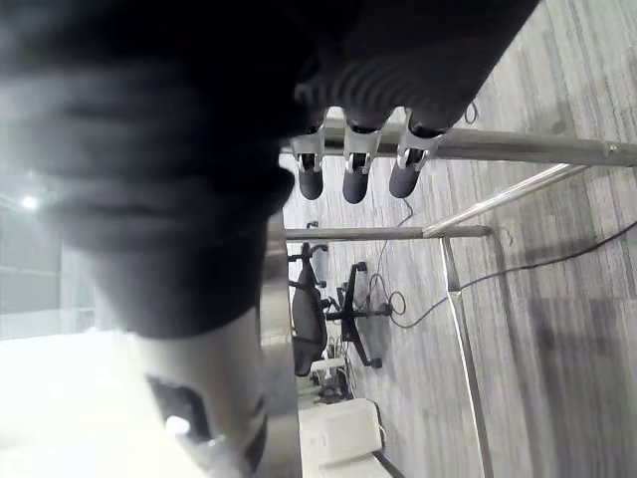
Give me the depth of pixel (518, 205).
79.0 cm
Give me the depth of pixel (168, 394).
6.7 cm
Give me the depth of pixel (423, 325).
113.4 cm
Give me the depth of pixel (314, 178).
17.6 cm
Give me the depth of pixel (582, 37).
61.9 cm
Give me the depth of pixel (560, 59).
66.8 cm
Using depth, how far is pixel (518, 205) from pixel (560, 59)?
33.8 cm
